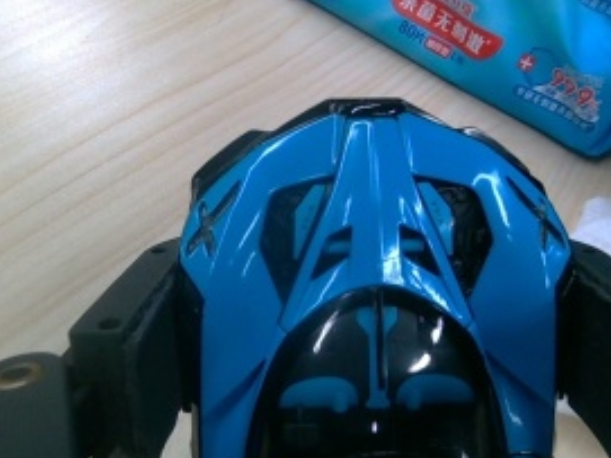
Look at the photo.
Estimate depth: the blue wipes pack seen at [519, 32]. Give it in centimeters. 20.6cm, roughly.
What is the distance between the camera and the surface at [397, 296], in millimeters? It's roughly 70mm from the lens.
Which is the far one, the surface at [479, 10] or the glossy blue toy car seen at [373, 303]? The surface at [479, 10], it's more distant.
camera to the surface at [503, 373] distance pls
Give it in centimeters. It's 7.3cm away.
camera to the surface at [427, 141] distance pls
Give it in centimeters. That's 7.5cm.
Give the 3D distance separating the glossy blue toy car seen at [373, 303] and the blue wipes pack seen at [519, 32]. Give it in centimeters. Roughly 18.5cm in a straight line.
